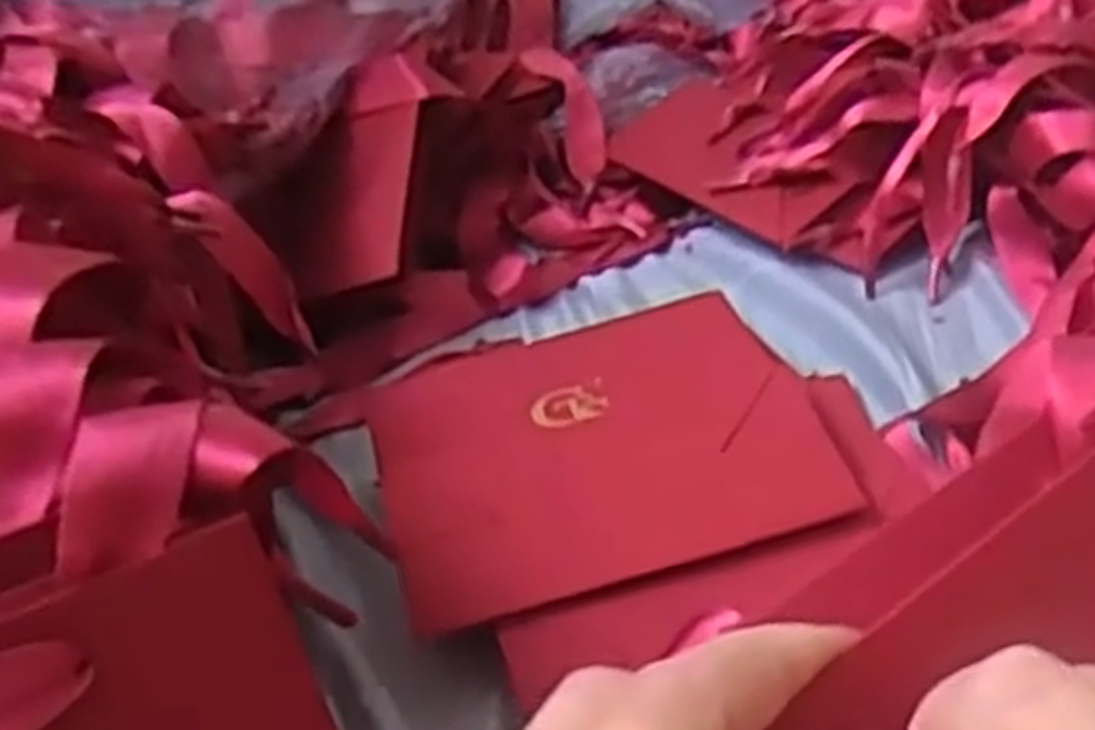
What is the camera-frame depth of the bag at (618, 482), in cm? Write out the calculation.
Opposite edges: (386, 517), (808, 397)
Actual size across the view ≈ 14.6 cm
Apparent size = √((808 − 386)² + (517 − 397)²) = 439 px
Focal length ≈ 1360 px
Depth = focal length × actual size ÷ apparent size = 1360 × 14.6 ÷ 439 = 45.2 cm
